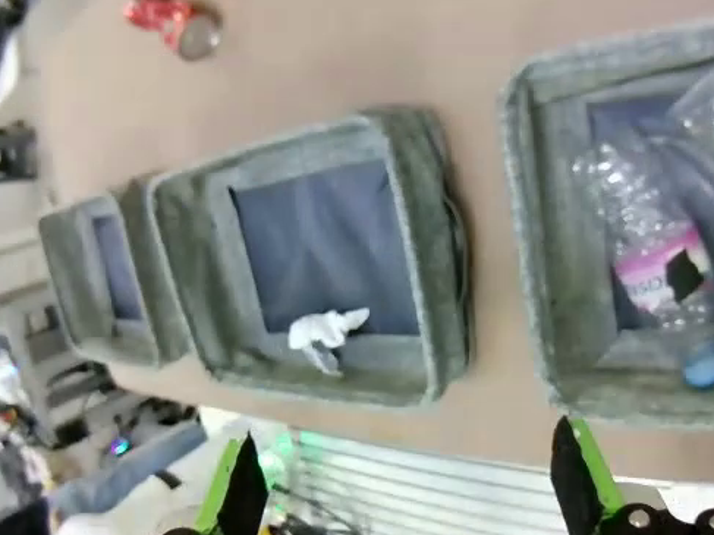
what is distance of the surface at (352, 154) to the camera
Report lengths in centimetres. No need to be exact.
Roughly 44 centimetres
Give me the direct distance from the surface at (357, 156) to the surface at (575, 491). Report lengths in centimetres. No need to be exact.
Roughly 36 centimetres
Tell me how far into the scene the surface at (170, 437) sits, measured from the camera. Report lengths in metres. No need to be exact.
Roughly 2.44 metres
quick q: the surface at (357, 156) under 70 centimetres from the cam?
Yep
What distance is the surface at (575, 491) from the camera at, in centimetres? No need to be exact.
Roughly 11 centimetres
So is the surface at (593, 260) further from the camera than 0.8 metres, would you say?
Nope
